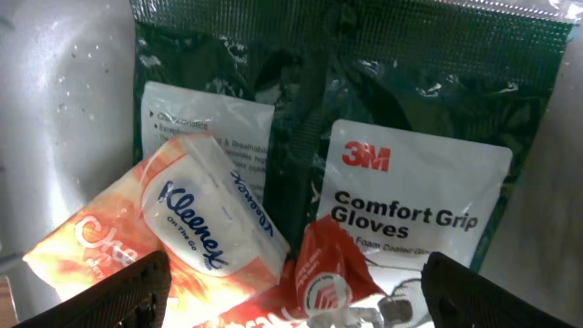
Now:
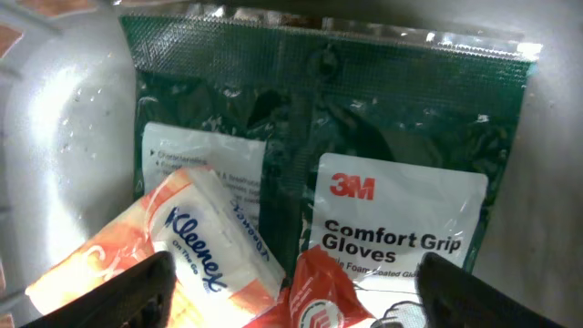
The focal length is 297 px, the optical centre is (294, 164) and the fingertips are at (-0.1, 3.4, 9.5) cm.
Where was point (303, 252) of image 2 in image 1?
[311, 224]
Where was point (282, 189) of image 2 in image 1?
[291, 156]
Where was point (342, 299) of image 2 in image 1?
[351, 273]
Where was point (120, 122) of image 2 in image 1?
[120, 81]
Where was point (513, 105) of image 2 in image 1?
[547, 73]
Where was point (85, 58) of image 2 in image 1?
[81, 9]
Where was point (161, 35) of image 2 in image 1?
out of view
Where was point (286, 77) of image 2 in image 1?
[299, 35]
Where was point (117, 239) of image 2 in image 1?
[110, 210]
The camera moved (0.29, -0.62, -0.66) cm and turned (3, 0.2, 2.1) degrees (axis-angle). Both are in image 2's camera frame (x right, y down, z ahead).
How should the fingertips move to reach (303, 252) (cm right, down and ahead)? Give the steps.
In image 1: (311, 224)
Lens distortion: small
With the camera's turn undone = (311, 224) rotated by (-3, -0.2, -2.1) degrees = (313, 240)
Shift in y = 240 − 252 = -12 px
Pixels from centre = 240 − 164 = 76 px
Depth = (focal length × move down − pixels from centre × move ahead) / shift = (297 × (-0.62) − 76 × (-0.66)) / (-12) = (-184.14 − (-50.16)) / (-12) = -133.98 / (-12) = 11.2 cm
Right of the camera = (x − centre x) × depth / focal length = (303 − 294) × 11.2 / 297 = 0.3 cm
Down from the camera = (y − centre y) × depth / focal length = (252 − 164) × 11.2 / 297 = 3.3 cm
From the fingertips = (right, down, depth) − fingertips = (0.3, 3.3, 11.2) − (-0.1, 3.4, 9.5) = (0.4, -0.1, 1.7) cm
Between the fingers? no
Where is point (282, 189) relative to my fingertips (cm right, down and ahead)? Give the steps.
In image 1: (291, 156)
Lens distortion: small
With the camera's turn undone = (291, 156) rotated by (-3, -0.2, -2.1) degrees = (290, 172)
Shift in y = 172 − 189 = -17 px
Pixels from centre = 172 − 164 = 8 px
Depth = (focal length × move down − pixels from centre × move ahead) / shift = (297 × (-0.62) − 8 × (-0.66)) / (-17) = (-184.14 − (-5.28)) / (-17) = -178.86 / (-17) = 10.5 cm
Right of the camera = (x − centre x) × depth / focal length = (282 − 294) × 10.5 / 297 = -0.4 cm
Down from the camera = (y − centre y) × depth / focal length = (189 − 164) × 10.5 / 297 = 0.9 cm
From the fingertips = (right, down, depth) − fingertips = (-0.4, 0.9, 10.5) − (-0.1, 3.4, 9.5) = (-0.3, -2.5, 1.0) cm
Between the fingers? no
